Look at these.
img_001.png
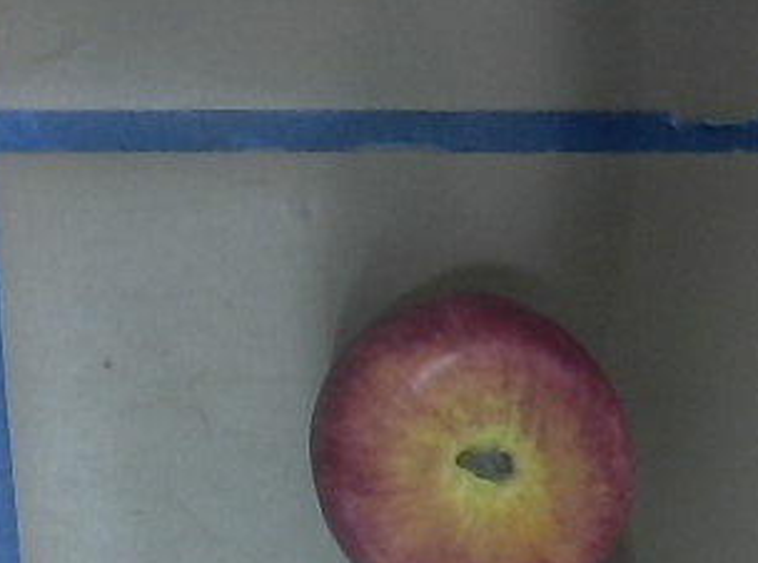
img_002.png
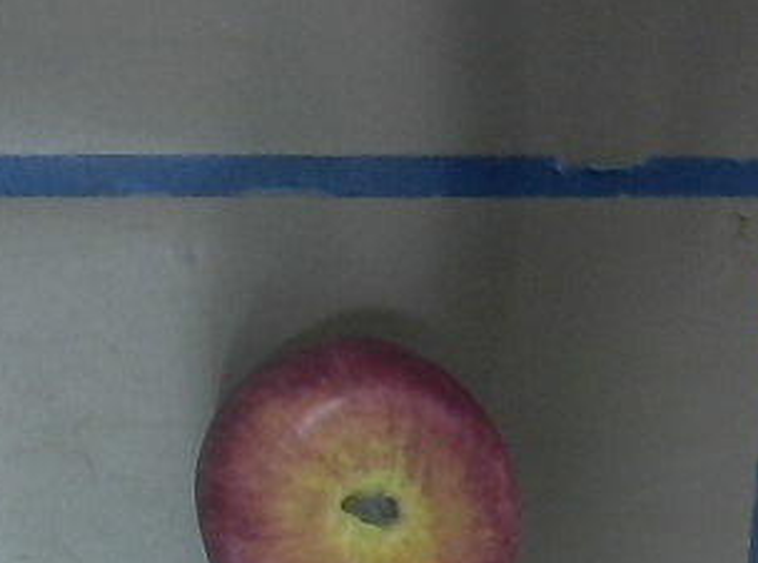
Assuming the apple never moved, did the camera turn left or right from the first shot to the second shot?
right
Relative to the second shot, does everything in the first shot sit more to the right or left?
right
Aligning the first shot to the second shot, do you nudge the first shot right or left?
left
